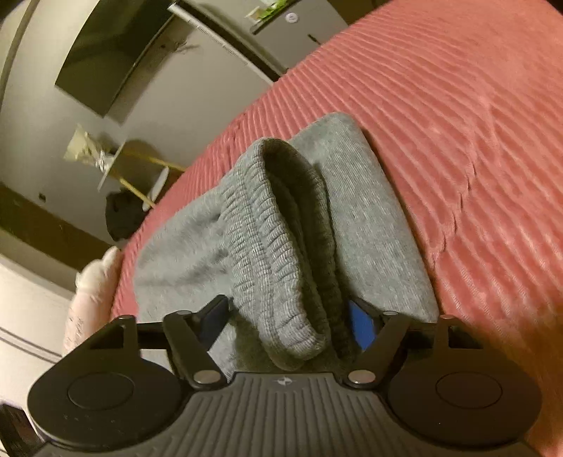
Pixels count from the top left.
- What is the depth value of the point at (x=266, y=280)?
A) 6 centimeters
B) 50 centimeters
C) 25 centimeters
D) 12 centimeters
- D
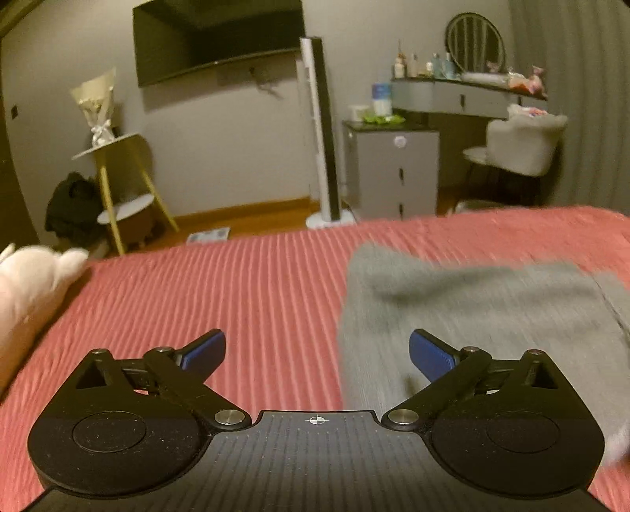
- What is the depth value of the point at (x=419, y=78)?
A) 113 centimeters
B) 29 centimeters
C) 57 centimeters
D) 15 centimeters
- A
